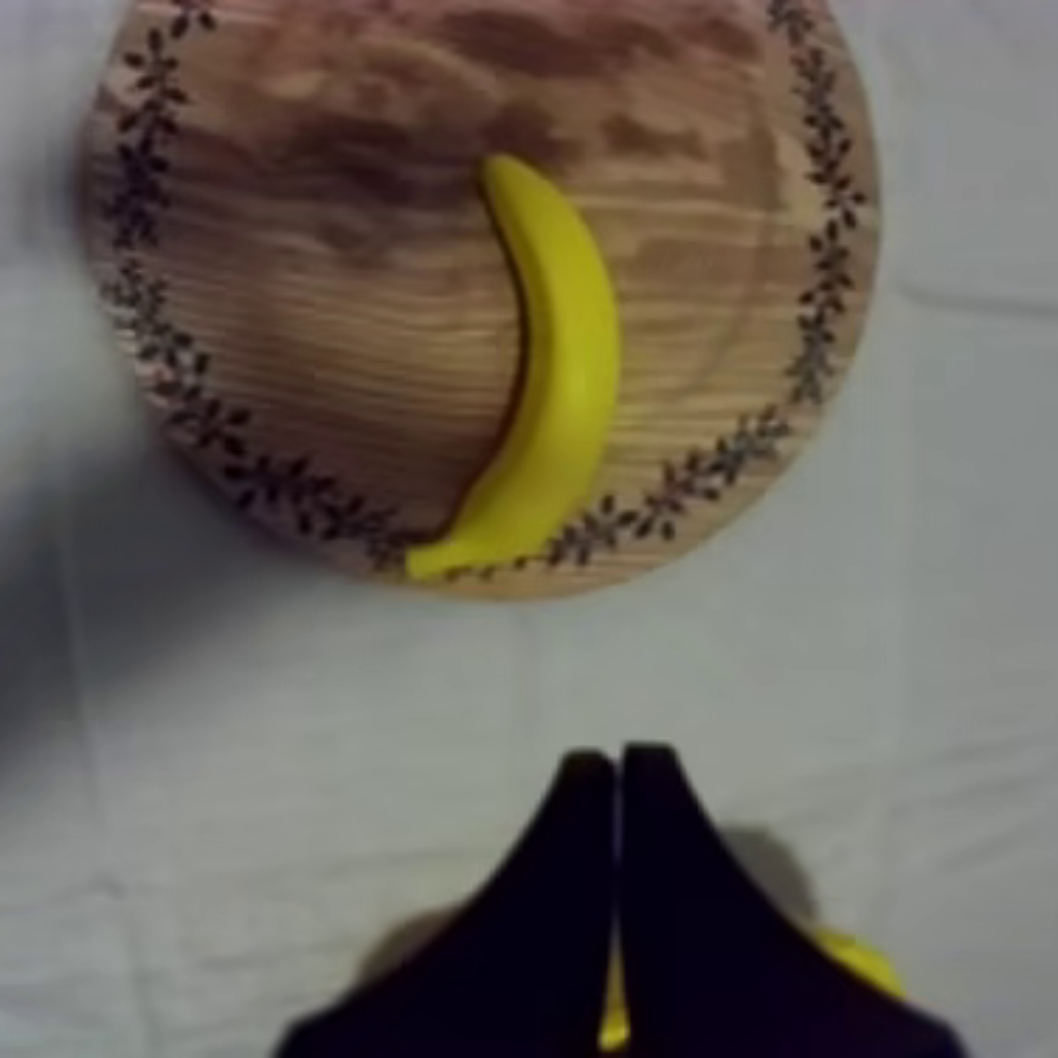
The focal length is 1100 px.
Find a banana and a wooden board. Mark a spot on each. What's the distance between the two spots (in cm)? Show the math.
Banana: pixel (527, 493), depth ≈ 36.3 cm
Wooden board: pixel (299, 116), depth ≈ 34.1 cm
Gap in the image plane ≈ 15.2 cm
Depth gap = 36.3 - 34.1 = 2.2 cm
Total distance = sqrt(gap in the image plane^2 + depth gap^2) = sqrt(15.2^2 + 2.2^2) = 15.4 cm
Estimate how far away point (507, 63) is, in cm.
36.8
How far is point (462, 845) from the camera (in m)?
0.408
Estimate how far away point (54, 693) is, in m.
0.335
